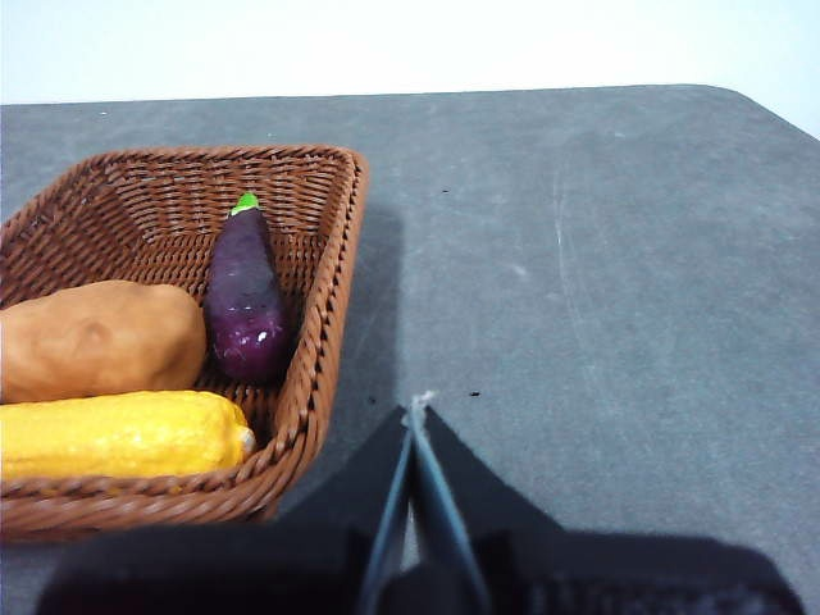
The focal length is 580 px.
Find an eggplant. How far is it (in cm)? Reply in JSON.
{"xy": [246, 314], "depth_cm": 26.4}
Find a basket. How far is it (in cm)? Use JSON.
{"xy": [132, 214], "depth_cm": 39.2}
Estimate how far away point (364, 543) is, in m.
0.07
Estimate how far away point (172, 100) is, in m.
0.70
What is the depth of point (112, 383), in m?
0.23
